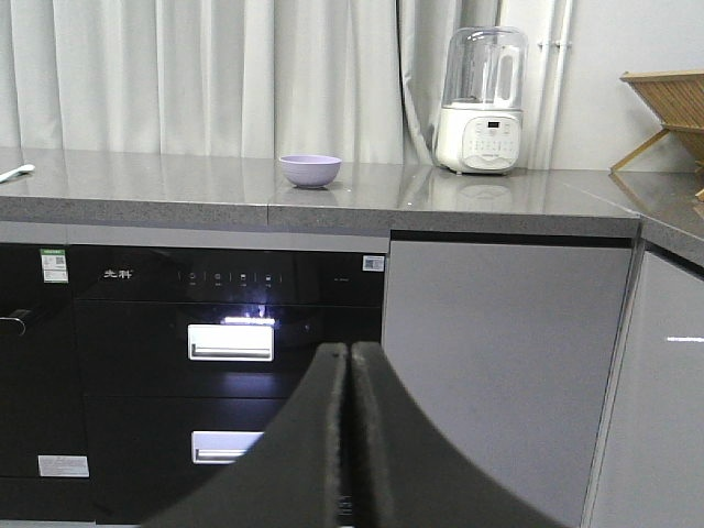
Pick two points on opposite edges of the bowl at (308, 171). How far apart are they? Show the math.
Real span ≈ 11.1 cm
Edges: (283, 171), (337, 171)
Apparent span = 337 - 283 = 54 px
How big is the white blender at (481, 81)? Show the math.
Real span ≈ 36.3 cm
Edges: (475, 172), (486, 27)
Apparent span = sqrt((486 - 475)^2 + (172 - 27)^2) = 145 px
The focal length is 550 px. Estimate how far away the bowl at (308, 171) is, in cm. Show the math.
Depth = focal length * real span / apparent span = 550 * 11.1 / 54 = 113.1 cm
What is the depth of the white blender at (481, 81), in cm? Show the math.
Depth = focal length * real span / apparent span = 550 * 36.3 / 145 = 137.7 cm
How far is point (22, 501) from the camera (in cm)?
116.9
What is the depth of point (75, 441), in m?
1.130
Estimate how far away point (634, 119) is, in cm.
158.9
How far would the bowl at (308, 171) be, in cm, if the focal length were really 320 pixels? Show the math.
Depth = focal length * real span / apparent span = 320 * 11.1 / 54 = 65.8 cm
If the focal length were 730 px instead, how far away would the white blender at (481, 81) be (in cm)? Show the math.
Depth = focal length * real span / apparent span = 730 * 36.3 / 145 = 182.8 cm
